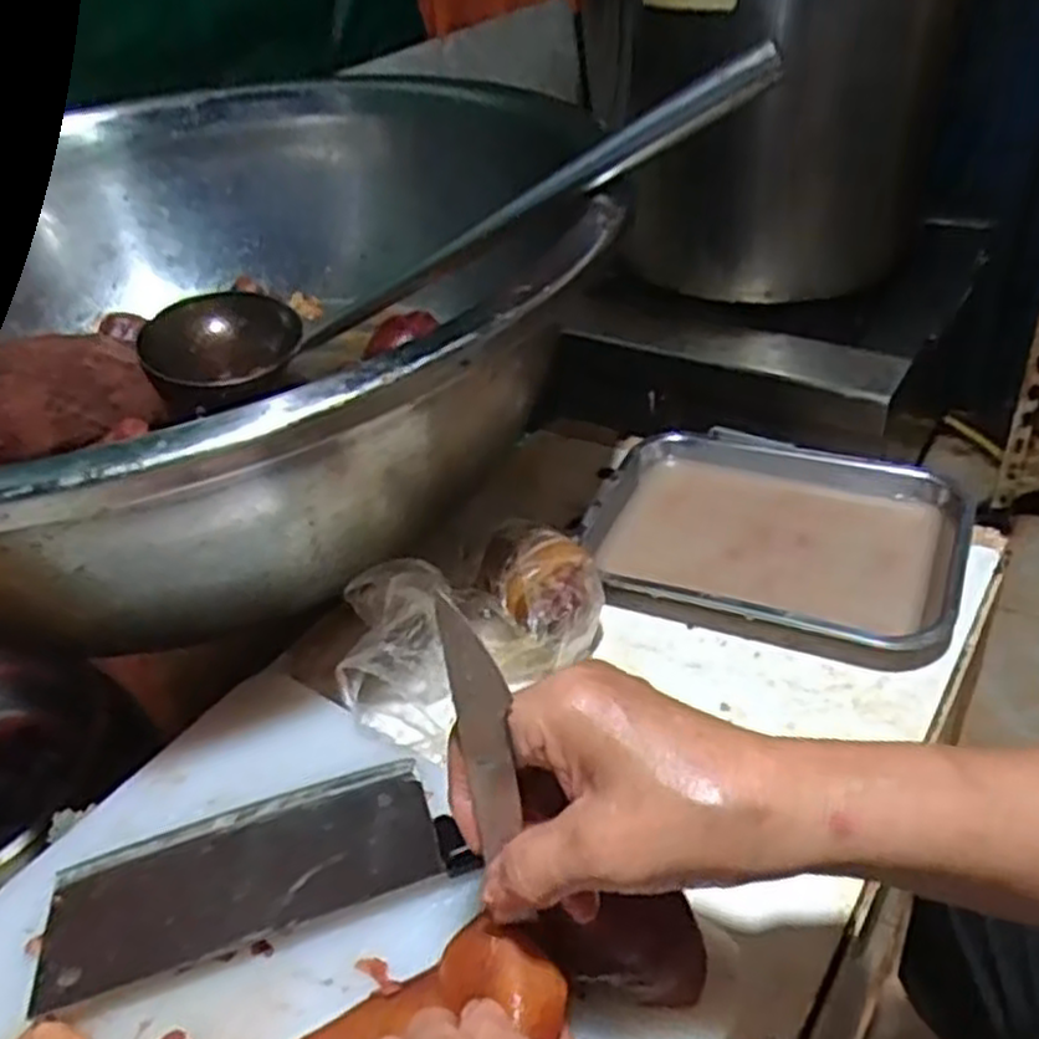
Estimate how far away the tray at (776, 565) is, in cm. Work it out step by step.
Edge pixels: (590, 505), (962, 594)
Real span: about 25.3 cm
Span in pixels = sqrt((962 - 590)^2 + (594 - 505)^2) = 382 px
Focal length: about 880 px
Depth = focal length * real span / span in pixels = 880 * 25.3 / 382 = 58.3 cm
